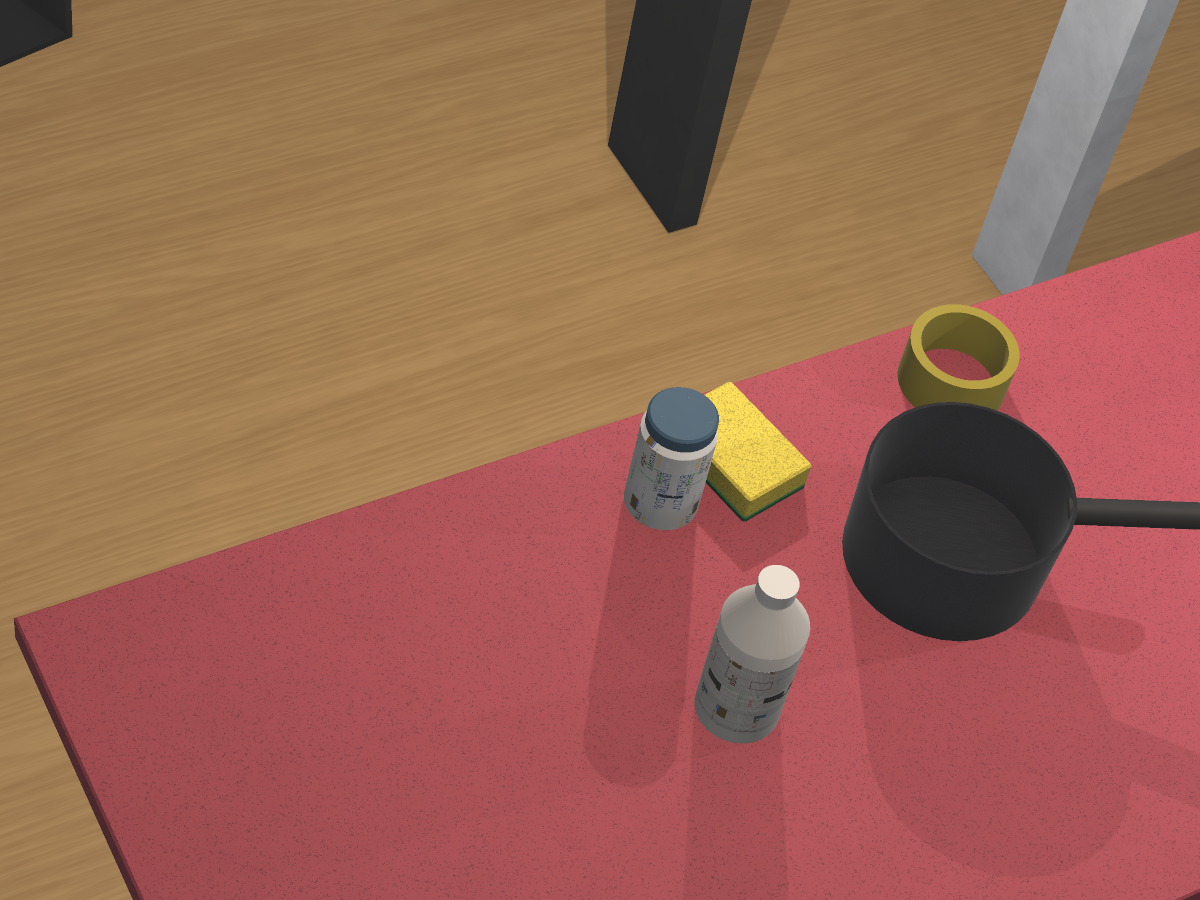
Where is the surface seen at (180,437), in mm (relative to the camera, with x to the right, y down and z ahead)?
(-535, -16, 3168)

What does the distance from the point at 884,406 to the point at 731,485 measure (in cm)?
18.7

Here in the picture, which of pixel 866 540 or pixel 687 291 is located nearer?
pixel 866 540

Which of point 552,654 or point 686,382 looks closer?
point 552,654

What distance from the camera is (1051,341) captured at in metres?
2.186

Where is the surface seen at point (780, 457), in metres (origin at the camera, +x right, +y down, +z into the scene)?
(0.147, 0.006, 2.021)

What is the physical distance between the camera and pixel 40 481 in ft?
10.155

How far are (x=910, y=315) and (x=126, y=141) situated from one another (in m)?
1.124

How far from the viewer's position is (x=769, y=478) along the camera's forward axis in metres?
2.005

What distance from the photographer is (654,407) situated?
6.307ft

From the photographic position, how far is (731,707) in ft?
6.060

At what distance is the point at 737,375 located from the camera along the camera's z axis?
3.364 m

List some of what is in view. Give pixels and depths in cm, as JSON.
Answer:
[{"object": "bottle", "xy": [753, 658], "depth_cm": 179.4}, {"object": "jar", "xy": [671, 458], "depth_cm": 191.9}]

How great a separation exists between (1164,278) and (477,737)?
81.4 centimetres

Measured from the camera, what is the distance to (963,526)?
6.684ft

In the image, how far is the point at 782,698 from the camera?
185.2cm

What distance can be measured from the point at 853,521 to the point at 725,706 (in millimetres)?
212

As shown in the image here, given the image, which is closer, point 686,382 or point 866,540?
point 866,540
